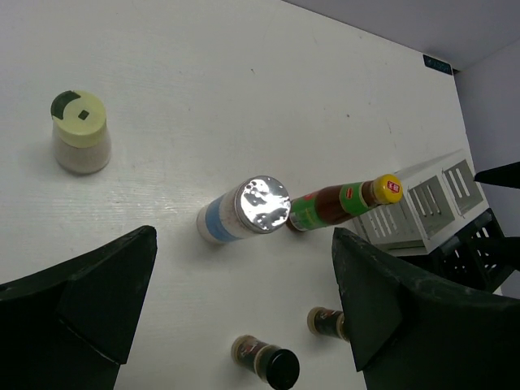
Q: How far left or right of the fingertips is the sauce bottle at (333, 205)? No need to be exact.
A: right by 10 centimetres
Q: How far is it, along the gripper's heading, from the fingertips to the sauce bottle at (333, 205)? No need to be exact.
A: ~17 centimetres
